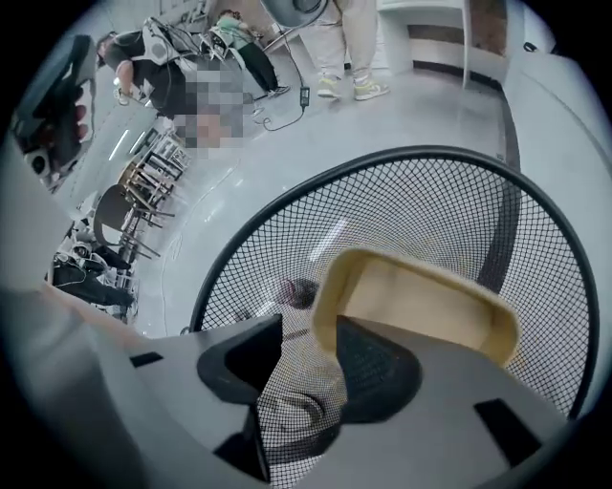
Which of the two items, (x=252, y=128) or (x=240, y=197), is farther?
(x=252, y=128)

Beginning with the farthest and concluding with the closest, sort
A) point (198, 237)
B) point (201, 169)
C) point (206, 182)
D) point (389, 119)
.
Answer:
point (201, 169)
point (206, 182)
point (198, 237)
point (389, 119)

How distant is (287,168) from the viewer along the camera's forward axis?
0.521 metres

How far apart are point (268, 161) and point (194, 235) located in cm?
54.3

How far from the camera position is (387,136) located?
39.3 cm

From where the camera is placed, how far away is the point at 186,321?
1.458 ft

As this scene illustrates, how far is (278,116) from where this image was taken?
871 mm

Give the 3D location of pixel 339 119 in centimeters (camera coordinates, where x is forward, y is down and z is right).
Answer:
(53.8, -57.9, 14.6)

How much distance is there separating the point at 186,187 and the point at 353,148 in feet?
5.380

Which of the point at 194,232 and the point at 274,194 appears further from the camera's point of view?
the point at 194,232

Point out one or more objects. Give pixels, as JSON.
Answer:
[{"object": "container", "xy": [421, 307]}, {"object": "trash bin", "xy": [286, 219]}]

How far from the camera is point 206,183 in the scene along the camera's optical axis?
89.0cm

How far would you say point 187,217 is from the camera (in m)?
0.806

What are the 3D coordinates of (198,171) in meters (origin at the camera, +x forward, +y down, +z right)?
(1.208, -0.771, -1.172)

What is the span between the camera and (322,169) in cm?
44.1

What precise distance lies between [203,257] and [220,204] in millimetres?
273

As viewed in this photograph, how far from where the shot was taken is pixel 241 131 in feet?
3.678

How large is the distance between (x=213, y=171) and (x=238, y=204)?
0.698m
